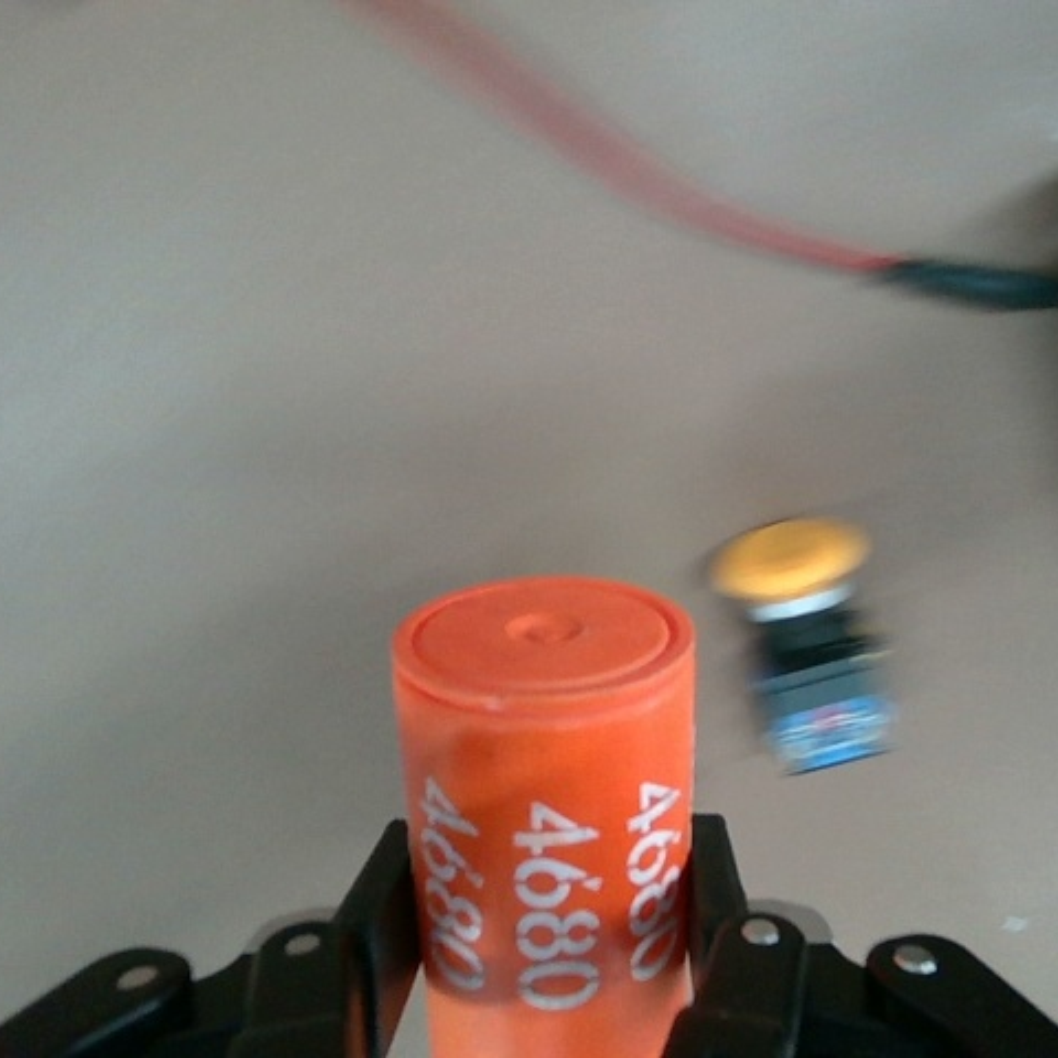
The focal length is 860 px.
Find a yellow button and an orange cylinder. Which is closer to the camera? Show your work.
Yellow button: pixel (787, 560), depth ≈ 25.6 cm
Orange cylinder: pixel (543, 688), depth ≈ 11.3 cm
Compare the depths: 11.3 < 25.6
Answer: orange cylinder
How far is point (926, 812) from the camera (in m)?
0.32
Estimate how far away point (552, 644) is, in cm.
12.5
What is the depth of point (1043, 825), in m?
0.33
